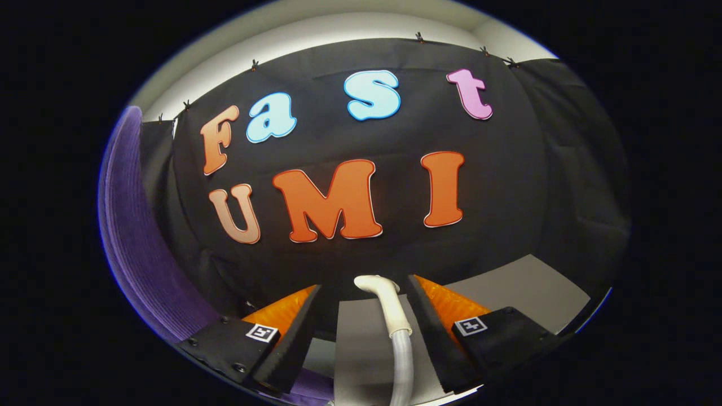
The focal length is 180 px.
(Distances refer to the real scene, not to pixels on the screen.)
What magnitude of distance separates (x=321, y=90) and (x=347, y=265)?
811mm

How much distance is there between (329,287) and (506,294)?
0.714 metres

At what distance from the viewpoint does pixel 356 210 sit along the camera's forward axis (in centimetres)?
66.5

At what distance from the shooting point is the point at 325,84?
530 mm

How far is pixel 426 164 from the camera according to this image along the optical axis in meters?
0.608

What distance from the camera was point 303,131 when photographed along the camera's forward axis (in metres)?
0.583

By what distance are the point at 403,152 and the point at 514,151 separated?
0.524 m

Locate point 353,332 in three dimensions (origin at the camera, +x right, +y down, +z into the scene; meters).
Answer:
(-0.024, 0.270, 0.278)

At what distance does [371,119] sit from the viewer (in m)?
0.564

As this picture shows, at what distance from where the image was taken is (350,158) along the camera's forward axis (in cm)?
60.6

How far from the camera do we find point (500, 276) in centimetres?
35.3

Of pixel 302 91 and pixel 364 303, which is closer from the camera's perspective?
pixel 364 303

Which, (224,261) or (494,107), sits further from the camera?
(224,261)

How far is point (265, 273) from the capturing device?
766mm

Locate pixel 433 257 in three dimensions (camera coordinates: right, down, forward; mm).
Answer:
(285, 230, 726)

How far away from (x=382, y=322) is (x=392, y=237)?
429 millimetres

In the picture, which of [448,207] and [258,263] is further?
[258,263]
